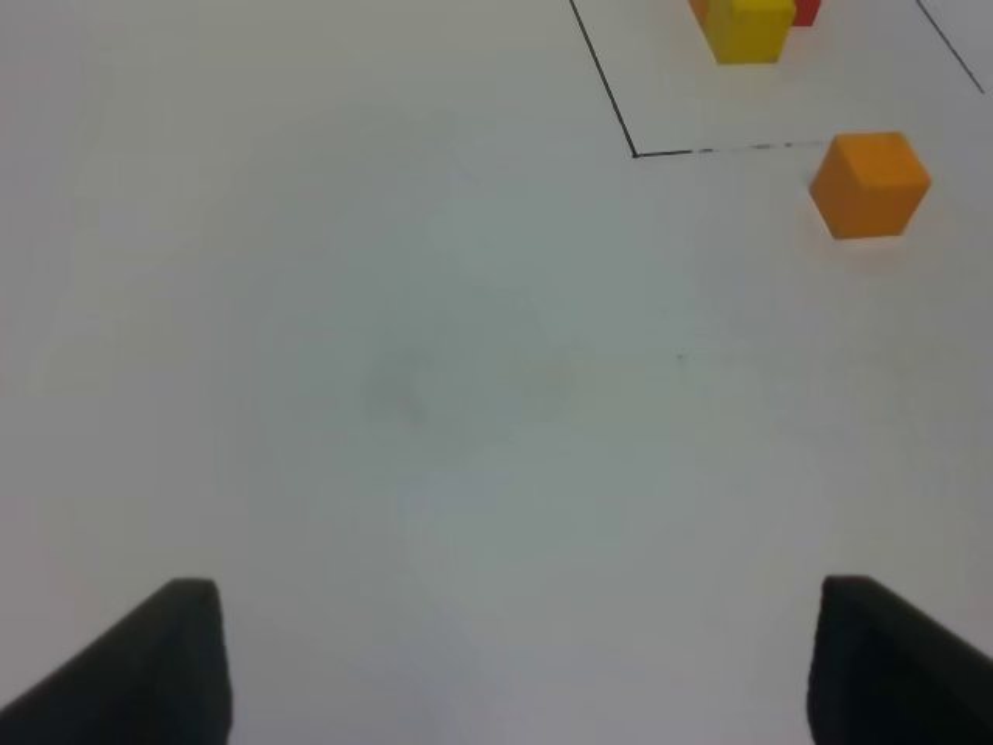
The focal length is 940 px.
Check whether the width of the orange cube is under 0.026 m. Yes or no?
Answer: No
